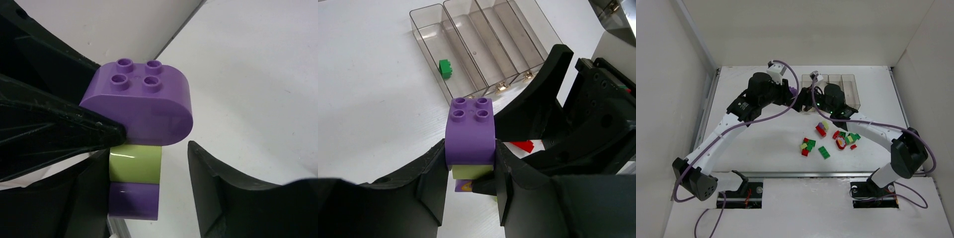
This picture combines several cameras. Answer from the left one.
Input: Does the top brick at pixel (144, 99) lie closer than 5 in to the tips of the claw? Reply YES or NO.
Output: YES.
